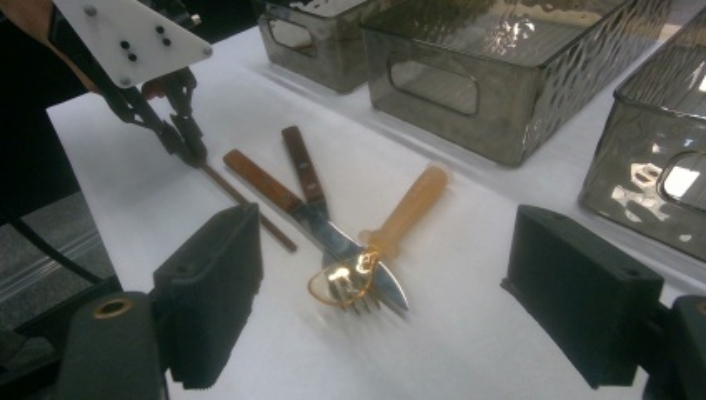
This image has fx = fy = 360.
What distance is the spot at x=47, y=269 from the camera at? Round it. 45 in from the camera.
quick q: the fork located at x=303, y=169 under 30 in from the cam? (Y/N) Y
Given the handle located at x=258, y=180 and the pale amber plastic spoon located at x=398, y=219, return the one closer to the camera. The pale amber plastic spoon is the nearer one.
